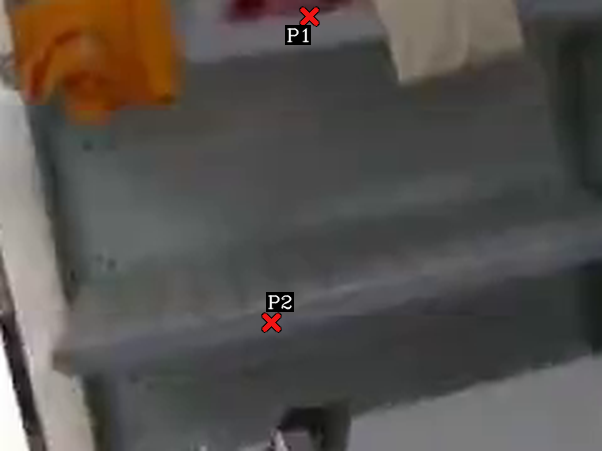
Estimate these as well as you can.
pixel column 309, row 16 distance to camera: 115.4 cm
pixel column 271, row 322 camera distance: 110.1 cm
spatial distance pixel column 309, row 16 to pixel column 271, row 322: 42.1 cm
